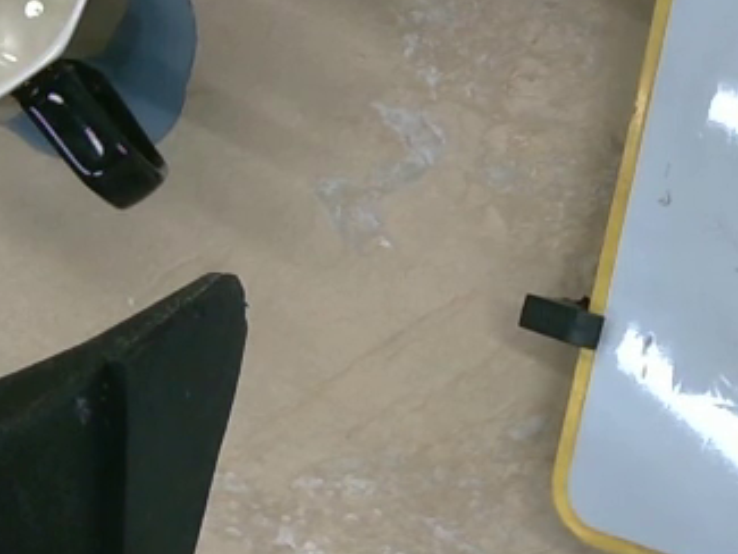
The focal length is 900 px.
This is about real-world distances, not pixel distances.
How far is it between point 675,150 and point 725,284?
0.052 m

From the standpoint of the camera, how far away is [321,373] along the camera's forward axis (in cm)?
35.2

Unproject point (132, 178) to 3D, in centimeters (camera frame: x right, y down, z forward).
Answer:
(-6.1, -2.6, 24.3)

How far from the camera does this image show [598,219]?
0.352m

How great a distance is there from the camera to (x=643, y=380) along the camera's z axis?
0.321 metres

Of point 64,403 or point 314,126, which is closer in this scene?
point 64,403

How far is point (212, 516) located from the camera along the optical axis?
13.99 inches

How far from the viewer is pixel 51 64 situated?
229 millimetres

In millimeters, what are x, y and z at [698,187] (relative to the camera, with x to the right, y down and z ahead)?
(120, -32, 312)

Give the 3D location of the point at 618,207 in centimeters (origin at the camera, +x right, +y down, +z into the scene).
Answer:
(9.4, -2.6, 32.6)

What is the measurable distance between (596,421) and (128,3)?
230mm

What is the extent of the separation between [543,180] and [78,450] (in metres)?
0.274

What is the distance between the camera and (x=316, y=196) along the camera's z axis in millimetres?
345

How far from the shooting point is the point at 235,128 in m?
0.341

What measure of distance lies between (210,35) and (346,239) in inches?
3.60

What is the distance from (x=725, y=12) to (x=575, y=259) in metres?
0.112

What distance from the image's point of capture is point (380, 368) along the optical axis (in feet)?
1.160

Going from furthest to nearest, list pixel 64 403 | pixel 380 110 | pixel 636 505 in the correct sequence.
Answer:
pixel 380 110, pixel 636 505, pixel 64 403

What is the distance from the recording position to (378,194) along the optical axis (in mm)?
346

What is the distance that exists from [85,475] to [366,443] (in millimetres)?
260

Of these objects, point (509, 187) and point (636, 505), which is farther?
point (509, 187)

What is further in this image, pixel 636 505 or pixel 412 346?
pixel 412 346

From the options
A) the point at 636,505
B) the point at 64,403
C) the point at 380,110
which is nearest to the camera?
the point at 64,403
